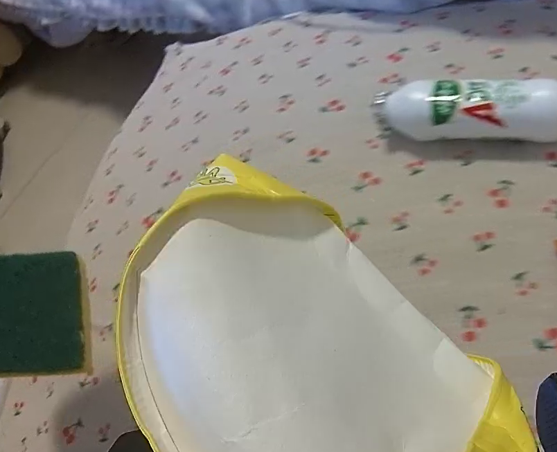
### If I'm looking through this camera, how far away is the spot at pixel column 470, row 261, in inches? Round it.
10 inches

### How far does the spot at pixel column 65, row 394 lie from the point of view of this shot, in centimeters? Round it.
31 centimeters

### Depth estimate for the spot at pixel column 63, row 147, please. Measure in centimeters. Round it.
114 centimeters

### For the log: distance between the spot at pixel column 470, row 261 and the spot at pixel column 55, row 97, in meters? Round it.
1.34 meters

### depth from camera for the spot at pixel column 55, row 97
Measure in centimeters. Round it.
132 centimeters

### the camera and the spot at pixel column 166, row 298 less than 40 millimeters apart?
No

